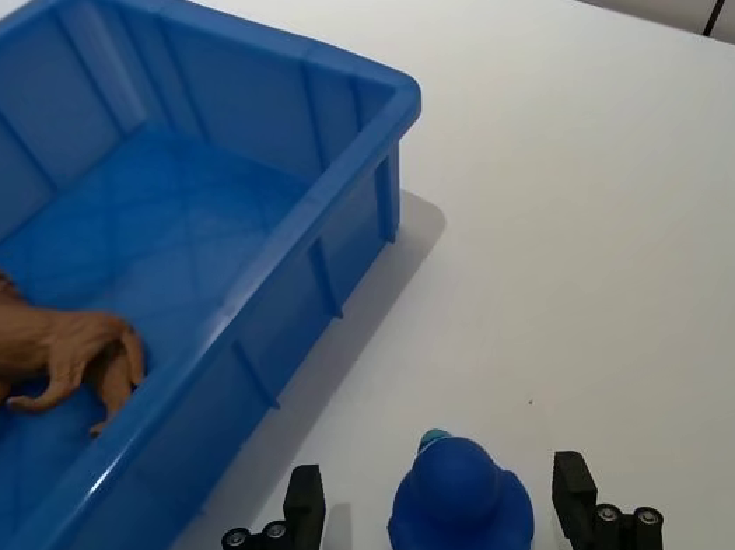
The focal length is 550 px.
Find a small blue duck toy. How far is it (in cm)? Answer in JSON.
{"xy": [459, 528], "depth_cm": 16.3}
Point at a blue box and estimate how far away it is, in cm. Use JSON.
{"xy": [189, 175], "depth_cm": 27.7}
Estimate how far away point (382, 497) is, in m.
0.200
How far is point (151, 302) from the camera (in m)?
0.238
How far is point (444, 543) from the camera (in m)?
0.167
